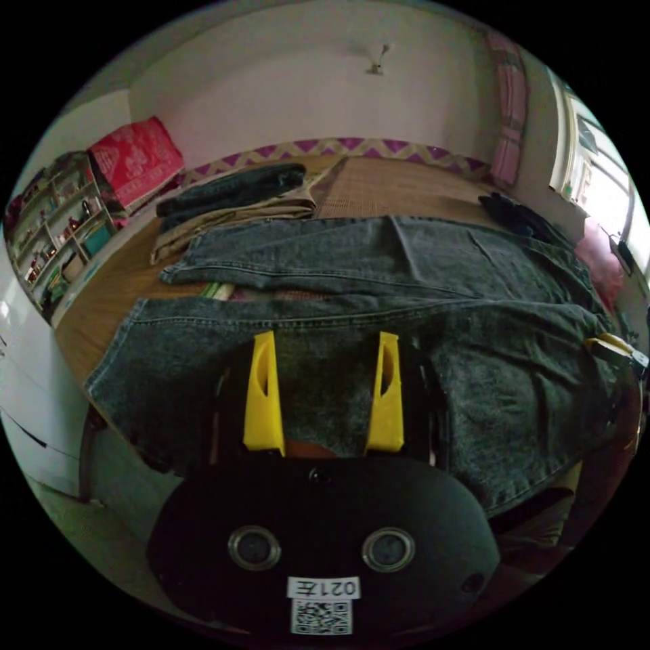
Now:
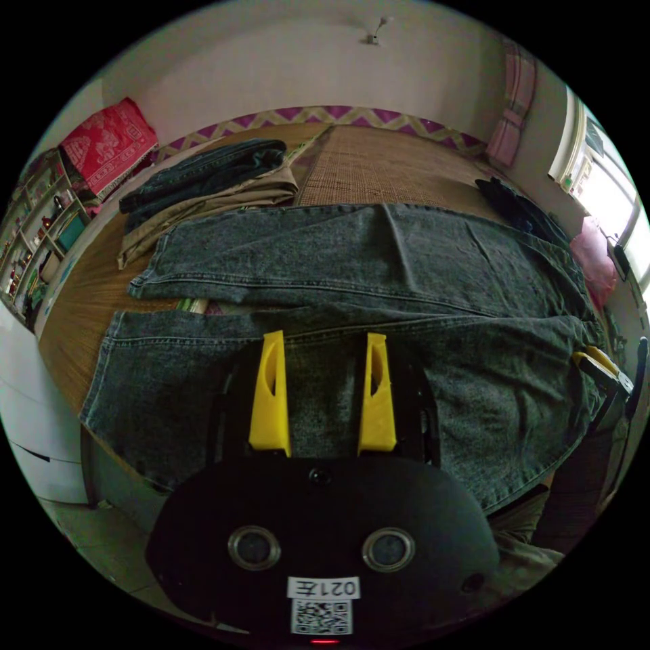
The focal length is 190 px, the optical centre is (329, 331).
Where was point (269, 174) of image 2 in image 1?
[291, 193]
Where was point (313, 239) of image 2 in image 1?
[328, 239]
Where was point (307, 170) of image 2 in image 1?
[323, 193]
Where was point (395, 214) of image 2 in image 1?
[400, 223]
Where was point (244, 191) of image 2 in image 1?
[269, 206]
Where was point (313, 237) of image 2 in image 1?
[328, 238]
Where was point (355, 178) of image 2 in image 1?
[366, 199]
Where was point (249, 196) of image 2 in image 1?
[273, 210]
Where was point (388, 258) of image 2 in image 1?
[394, 256]
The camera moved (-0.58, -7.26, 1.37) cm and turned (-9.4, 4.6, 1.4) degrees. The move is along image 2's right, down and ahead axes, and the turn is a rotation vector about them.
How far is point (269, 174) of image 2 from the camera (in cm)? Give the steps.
Same point in image 1: (291, 193)
Lens distortion: too large to triangulate
Depth: about 34.4 cm
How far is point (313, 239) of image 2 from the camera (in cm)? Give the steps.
Same point in image 1: (328, 239)
Lens distortion: too large to triangulate
Depth: about 28.9 cm
